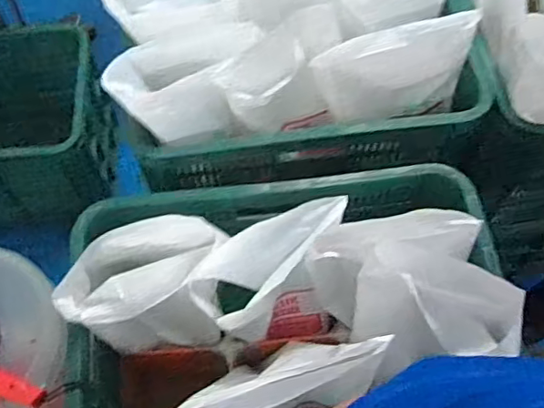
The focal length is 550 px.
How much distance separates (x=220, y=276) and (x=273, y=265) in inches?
2.63

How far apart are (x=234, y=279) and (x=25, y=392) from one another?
0.890 ft

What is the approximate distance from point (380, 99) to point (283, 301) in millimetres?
336

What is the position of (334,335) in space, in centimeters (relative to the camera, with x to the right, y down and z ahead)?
(8.7, 18.6, 75.8)

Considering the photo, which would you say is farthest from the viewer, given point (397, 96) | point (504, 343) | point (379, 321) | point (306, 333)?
point (397, 96)

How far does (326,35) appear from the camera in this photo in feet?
2.639

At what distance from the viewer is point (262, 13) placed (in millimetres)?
815

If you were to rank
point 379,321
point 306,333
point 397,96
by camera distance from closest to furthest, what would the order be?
point 379,321, point 306,333, point 397,96

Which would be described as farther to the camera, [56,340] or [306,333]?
[306,333]

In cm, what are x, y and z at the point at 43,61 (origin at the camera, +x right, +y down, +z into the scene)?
(-63.6, -38.8, 158.1)

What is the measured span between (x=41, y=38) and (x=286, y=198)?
1116mm

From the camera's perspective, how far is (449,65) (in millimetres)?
817

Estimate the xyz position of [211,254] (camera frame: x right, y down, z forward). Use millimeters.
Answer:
(-71, 61, 640)

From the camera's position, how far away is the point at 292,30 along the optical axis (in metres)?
0.809

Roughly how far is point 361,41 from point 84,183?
76.5 centimetres

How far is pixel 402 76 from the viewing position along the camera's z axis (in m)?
0.834

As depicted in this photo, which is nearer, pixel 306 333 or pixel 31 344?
pixel 31 344

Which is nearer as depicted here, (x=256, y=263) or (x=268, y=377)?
(x=268, y=377)

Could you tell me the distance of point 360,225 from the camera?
671mm

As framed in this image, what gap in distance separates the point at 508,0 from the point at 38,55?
1.227 m

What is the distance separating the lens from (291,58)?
80.1 centimetres

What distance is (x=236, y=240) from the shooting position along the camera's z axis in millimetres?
655

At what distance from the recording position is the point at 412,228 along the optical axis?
64.5 cm
